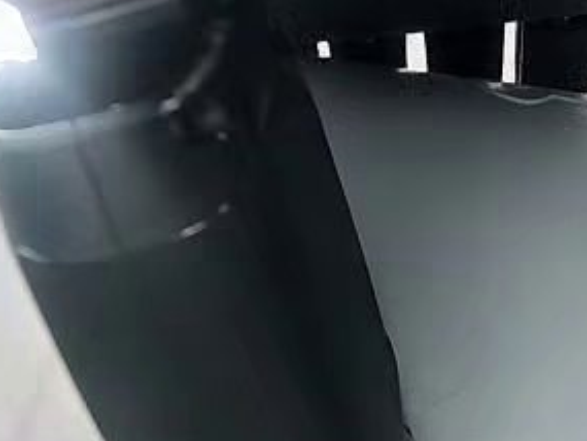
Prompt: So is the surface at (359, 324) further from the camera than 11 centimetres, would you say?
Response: No

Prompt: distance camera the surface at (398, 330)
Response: 8.4 centimetres

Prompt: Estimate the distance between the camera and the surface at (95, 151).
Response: 5.9 centimetres

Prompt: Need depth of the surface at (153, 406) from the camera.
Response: 6.8 centimetres

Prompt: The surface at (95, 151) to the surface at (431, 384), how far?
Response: 5.4 centimetres

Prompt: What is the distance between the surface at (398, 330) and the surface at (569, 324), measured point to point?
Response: 2.4 centimetres

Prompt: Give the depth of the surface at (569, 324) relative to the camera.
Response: 8.3 centimetres

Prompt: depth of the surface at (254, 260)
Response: 6.1 centimetres

